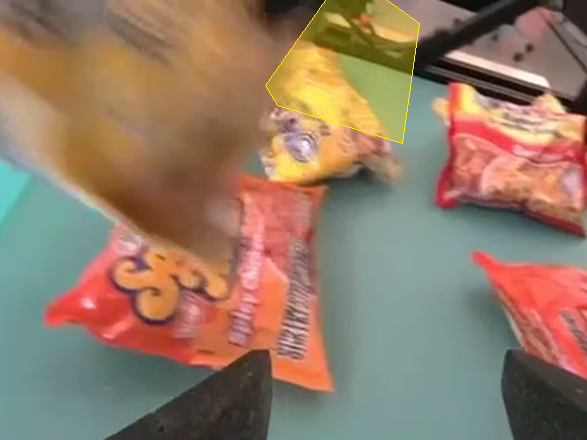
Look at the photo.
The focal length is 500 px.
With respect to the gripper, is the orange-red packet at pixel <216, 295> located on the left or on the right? left
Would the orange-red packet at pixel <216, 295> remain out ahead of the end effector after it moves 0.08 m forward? yes
